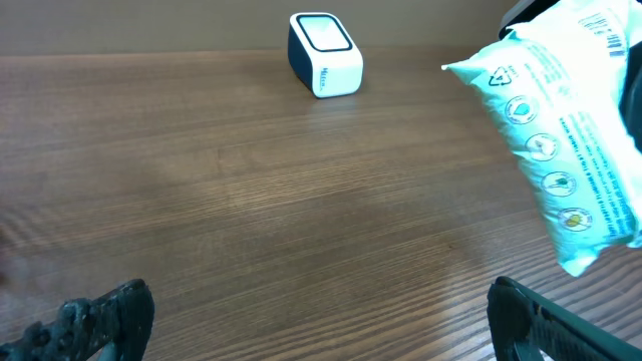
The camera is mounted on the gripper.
To aim straight at the teal wipes pack, how far up or down in the end effector's frame should the gripper travel, in m?
0.054 m up
do i go right to grab the teal wipes pack?
yep
What is the remaining forward travel for the fingers to reach the teal wipes pack, in m?
about 0.064 m
